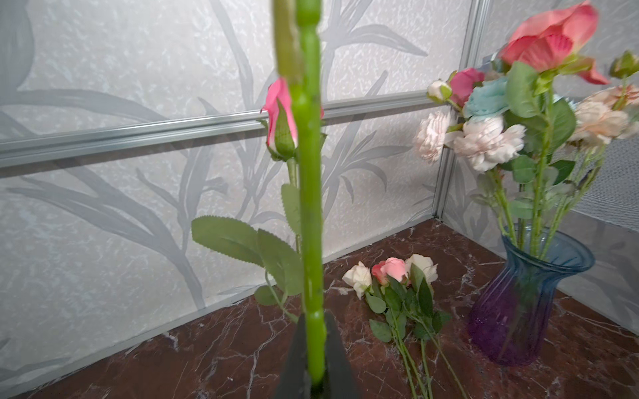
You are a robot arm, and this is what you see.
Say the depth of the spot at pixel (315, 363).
Roughly 6.8 cm.

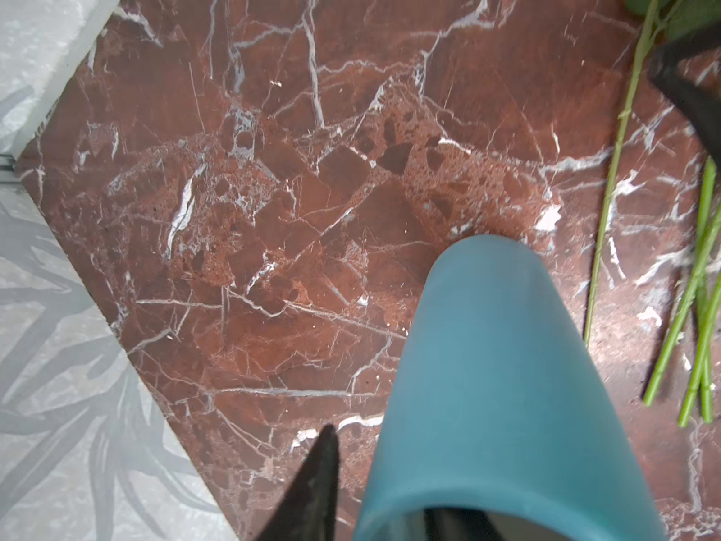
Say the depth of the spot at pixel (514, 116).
Roughly 21.9 cm.

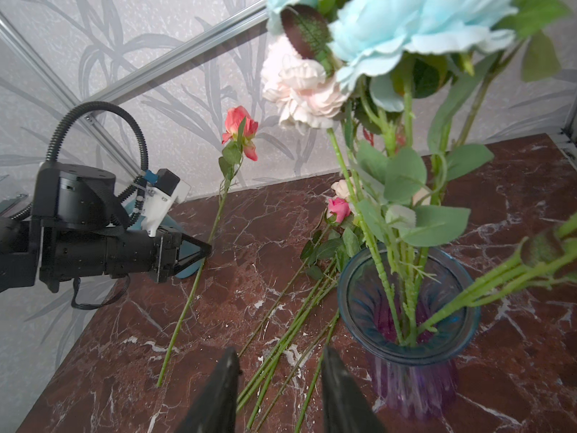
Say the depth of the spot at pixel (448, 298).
Roughly 20.4 cm.

